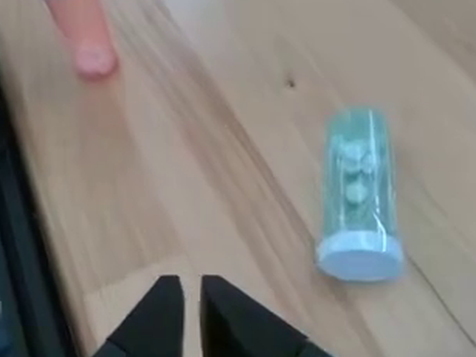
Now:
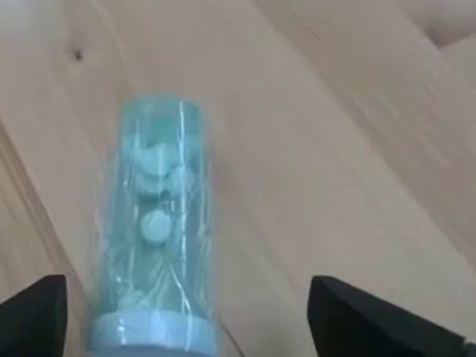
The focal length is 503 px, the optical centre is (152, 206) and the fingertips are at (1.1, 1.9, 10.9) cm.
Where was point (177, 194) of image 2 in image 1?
[371, 171]
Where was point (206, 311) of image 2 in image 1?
[394, 235]
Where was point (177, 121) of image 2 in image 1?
[368, 124]
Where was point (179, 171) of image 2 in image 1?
[371, 156]
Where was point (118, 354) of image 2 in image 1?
[337, 260]
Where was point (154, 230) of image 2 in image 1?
[355, 194]
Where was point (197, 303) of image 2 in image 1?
[388, 229]
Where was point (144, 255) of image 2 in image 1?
[350, 210]
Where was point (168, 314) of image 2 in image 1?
[369, 233]
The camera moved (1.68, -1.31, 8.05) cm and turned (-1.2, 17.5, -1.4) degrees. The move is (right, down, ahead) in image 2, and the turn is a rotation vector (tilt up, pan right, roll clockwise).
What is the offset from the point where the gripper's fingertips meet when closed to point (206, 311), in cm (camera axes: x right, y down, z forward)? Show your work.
Same point in image 1: (394, 235)
Lens distortion: small
With the camera's turn undone = (394, 235) rotated by (1.2, -17.5, 1.4) degrees = (224, 226)
Disparity in y = 226 - 311 = -85 px
Pixels from centre = 226 - 206 = 20 px
Depth = (focal length · move down - pixels from centre · move ahead) / disparity = (503 · (-1.31) - 20 · 8.05) / (-85) = (-658.93 - 161) / (-85) = -819.93 / (-85) = 9.6 cm
Right of the camera = (x - centre x) · depth / focal length = (206 - 152) · 9.6 / 503 = 1.0 cm
Down from the camera = (y - centre y) · depth / focal length = (311 - 206) · 9.6 / 503 = 2.0 cm
From the fingertips = (right, down, depth) - fingertips = (1.0, 2.0, 9.6) - (1.1, 1.9, 10.9) = (-0.1, 0.1, -1.3) cm
Is that point where the fingertips would close? yes
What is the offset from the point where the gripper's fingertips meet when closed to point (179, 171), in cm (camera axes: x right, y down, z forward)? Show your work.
Same point in image 1: (371, 156)
Lens distortion: small, but there's too little parallax to triangulate reliably
Estimated depth ≈ 11.6 cm
Right of the camera = (x - centre x) · depth / focal length = (179 - 152) · 11.6 / 503 = 0.6 cm
Down from the camera = (y - centre y) · depth / focal length = (171 - 206) · 11.6 / 503 = -0.8 cm
From the fingertips = (right, down, depth) - fingertips = (0.6, -0.8, 11.6) - (1.1, 1.9, 10.9) = (-0.5, -2.7, 0.7) cm
Is that point where the fingertips would close? no
